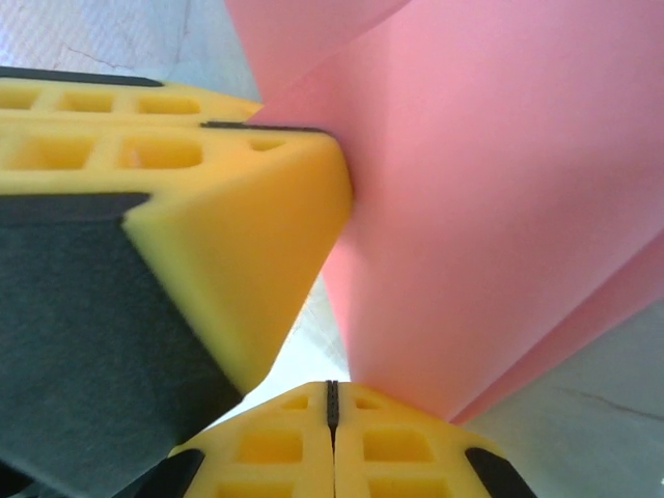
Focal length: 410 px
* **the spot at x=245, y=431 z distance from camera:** 2.7 inches
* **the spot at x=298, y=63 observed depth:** 2.9 inches
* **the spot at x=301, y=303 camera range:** 2.5 inches
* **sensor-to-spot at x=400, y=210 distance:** 2.6 inches
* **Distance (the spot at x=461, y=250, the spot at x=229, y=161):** 1.4 inches
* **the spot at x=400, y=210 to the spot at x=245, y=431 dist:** 1.8 inches
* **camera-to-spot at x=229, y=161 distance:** 2.1 inches
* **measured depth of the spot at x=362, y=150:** 2.6 inches
